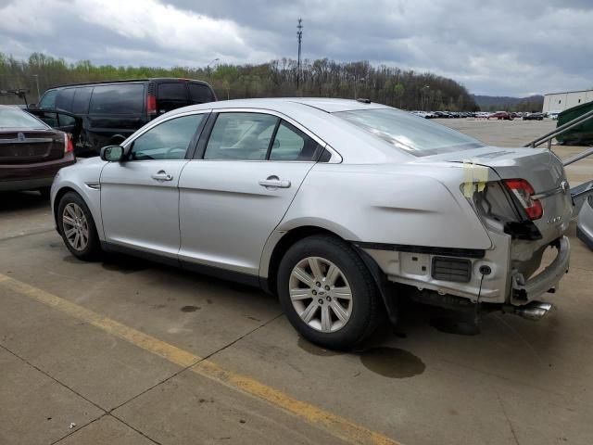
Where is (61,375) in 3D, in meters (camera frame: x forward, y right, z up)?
(2.93, -1.40, -0.91)

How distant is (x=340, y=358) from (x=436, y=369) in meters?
0.60

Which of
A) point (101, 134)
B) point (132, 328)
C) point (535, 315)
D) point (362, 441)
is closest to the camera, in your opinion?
point (362, 441)

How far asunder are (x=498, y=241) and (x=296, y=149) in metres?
1.43

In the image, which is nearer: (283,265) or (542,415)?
(542,415)

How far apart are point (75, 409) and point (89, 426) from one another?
0.19m

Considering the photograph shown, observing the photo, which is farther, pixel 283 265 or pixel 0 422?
pixel 283 265

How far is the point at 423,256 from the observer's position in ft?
9.08

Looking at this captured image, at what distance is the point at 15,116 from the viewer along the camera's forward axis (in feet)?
26.1

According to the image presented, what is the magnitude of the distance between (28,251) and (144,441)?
13.0 ft

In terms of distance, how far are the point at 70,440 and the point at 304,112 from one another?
239 centimetres

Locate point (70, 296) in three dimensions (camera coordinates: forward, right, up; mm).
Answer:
(4184, -1913, -625)

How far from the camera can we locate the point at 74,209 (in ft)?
16.4

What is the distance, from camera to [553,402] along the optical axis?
268cm

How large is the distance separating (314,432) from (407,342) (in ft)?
3.83

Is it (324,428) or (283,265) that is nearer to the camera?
(324,428)

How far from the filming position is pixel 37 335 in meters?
3.46

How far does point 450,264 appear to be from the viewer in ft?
8.90

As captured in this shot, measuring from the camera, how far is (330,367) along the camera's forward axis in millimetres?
3043

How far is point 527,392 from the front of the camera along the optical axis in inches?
109

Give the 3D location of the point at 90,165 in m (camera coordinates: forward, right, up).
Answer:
(4.80, -2.01, 0.55)

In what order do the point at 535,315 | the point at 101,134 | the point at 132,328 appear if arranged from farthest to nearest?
the point at 101,134, the point at 132,328, the point at 535,315

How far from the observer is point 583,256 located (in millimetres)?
5211
